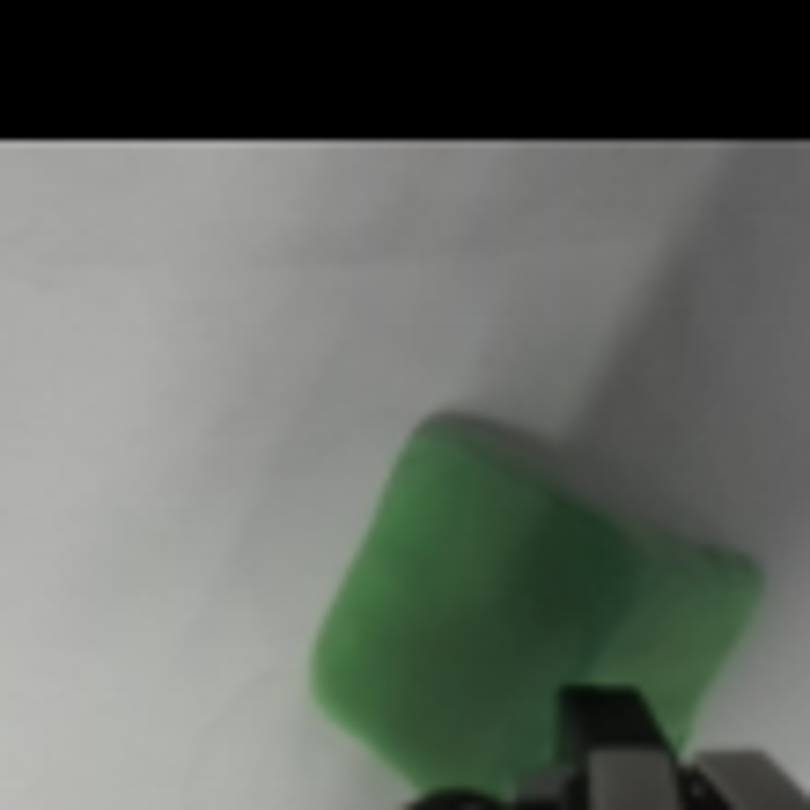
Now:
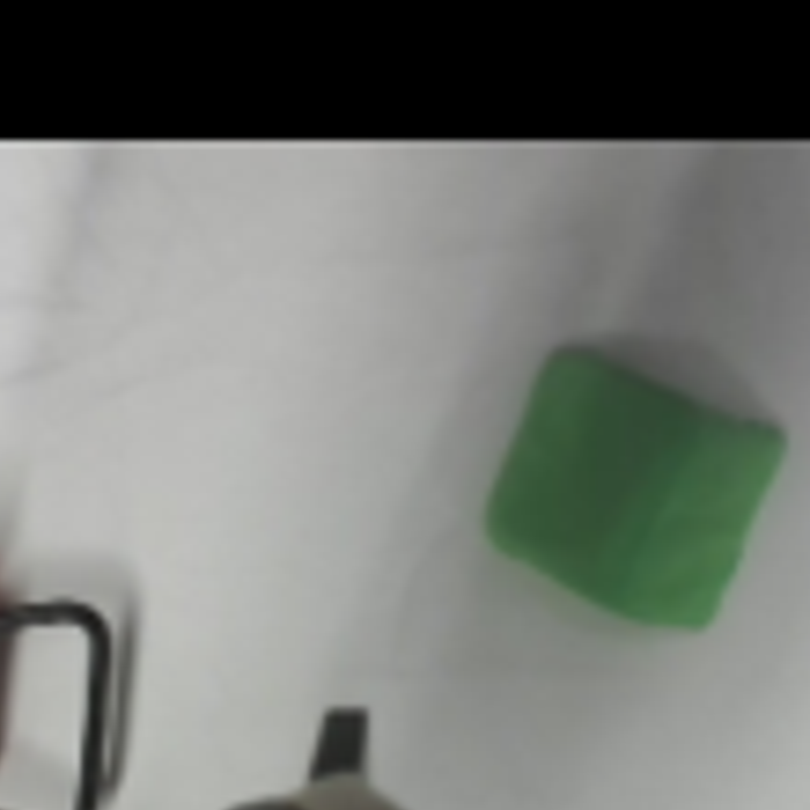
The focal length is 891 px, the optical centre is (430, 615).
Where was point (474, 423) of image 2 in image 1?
[301, 523]
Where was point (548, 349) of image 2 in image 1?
[410, 427]
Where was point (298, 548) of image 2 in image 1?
[27, 690]
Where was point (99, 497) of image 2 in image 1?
out of view
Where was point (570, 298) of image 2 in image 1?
[453, 346]
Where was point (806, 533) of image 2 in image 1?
[778, 708]
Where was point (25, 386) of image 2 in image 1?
out of view
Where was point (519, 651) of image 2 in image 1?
out of view
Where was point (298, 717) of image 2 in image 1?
out of view
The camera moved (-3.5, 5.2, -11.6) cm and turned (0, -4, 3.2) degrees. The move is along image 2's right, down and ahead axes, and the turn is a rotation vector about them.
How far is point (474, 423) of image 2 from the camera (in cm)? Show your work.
Same point in image 1: (301, 523)
Lens distortion: small
With the camera's turn undone = (301, 523) rotated by (0, 4, -3.2) degrees = (359, 529)
Shift in x = 359 − 474 = -115 px
Pixels from centre = 359 − 430 = -71 px
Depth = (focal length × move right − pixels from centre × move ahead) / shift = (891 × (-3.5) − (-71) × (-11.6)) / (-115) = (-3118.5 − 823.6) / (-115) = -3942.1 / (-115) = 34.3 cm
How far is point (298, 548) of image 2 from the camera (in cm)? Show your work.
Same point in image 1: (27, 690)
Lens distortion: small
With the camera's turn undone = (27, 690) rotated by (0, 4, -3.2) degrees = (104, 708)
Shift in x = 104 − 298 = -194 px
Pixels from centre = 104 − 430 = -326 px
Depth = (focal length × move right − pixels from centre × move ahead) / shift = (891 × (-3.5) − (-326) × (-11.6)) / (-194) = (-3118.5 − 3781.6) / (-194) = -6900.1 / (-194) = 35.6 cm
